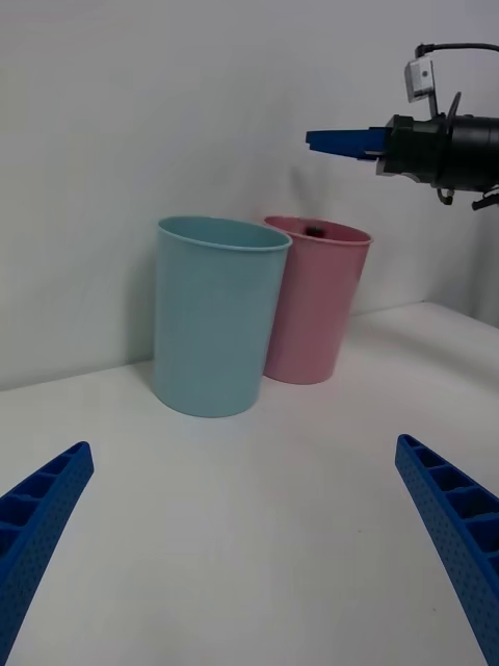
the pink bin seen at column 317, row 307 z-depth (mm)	541
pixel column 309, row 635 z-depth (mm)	273
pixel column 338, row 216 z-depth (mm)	726
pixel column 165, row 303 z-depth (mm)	454
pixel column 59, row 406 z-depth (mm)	474
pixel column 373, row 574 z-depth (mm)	320
